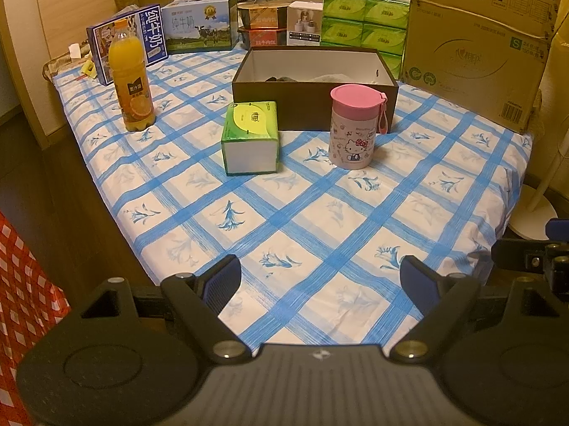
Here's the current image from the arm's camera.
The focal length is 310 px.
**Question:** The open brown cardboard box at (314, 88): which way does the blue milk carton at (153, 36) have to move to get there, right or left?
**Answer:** right

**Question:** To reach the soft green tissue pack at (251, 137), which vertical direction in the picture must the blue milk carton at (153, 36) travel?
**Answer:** down

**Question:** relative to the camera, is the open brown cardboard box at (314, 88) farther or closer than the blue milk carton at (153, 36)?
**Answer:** closer

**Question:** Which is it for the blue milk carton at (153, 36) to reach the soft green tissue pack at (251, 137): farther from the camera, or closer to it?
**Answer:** closer

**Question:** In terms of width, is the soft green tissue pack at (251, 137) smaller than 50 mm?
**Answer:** No.

